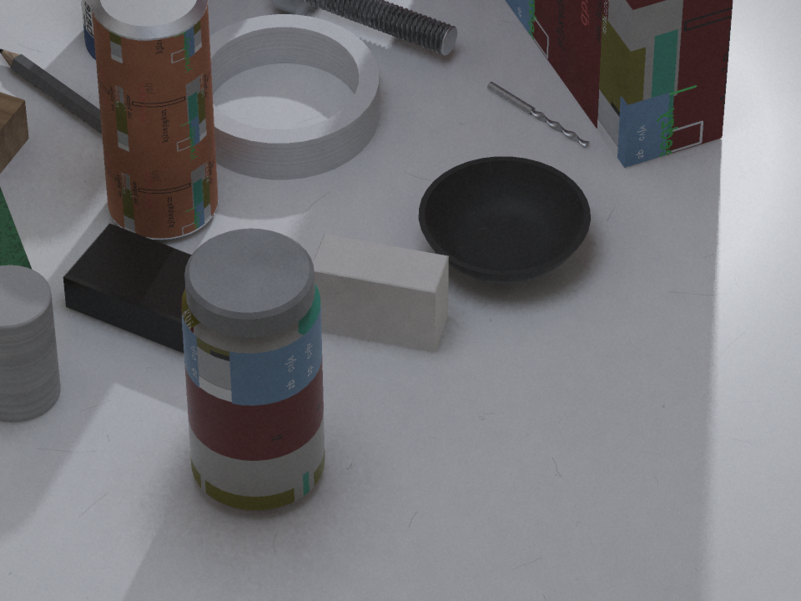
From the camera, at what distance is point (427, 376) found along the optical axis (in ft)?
5.548

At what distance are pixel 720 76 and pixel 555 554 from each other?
0.285 metres

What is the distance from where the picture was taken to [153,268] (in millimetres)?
1710

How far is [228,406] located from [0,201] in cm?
21.3

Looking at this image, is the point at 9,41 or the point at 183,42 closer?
the point at 183,42

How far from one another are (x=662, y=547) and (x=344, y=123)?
11.41 inches

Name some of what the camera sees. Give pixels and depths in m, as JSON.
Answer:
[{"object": "jar", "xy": [254, 369], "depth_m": 1.562}]

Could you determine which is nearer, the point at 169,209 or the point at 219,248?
the point at 219,248

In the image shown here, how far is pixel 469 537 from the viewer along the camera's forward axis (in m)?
1.622

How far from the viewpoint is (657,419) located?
1672 millimetres

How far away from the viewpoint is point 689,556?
1.613 m

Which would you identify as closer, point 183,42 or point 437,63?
point 183,42

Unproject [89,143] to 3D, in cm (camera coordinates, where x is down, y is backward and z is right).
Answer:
(-7.7, -180.5, -15.3)

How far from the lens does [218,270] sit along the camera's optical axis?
156.2 centimetres

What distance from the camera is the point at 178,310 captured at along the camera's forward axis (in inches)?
66.56

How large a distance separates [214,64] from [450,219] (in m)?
0.154

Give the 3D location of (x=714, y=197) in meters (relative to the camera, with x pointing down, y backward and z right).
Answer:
(-0.050, -1.776, 0.152)

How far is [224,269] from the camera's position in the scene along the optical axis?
61.52 inches
